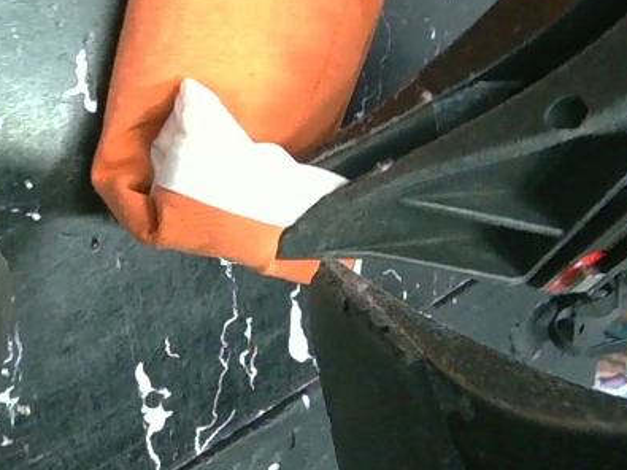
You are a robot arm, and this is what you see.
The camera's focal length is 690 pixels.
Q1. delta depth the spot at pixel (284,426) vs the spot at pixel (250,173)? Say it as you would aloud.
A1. Nine centimetres.

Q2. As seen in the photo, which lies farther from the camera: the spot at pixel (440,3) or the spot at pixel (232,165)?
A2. The spot at pixel (440,3).

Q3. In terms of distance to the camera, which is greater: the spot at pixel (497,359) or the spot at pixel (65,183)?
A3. The spot at pixel (65,183).

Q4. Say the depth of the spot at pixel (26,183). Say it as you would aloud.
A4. Sixteen centimetres.

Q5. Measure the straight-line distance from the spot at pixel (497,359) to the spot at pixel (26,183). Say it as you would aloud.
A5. Twelve centimetres.

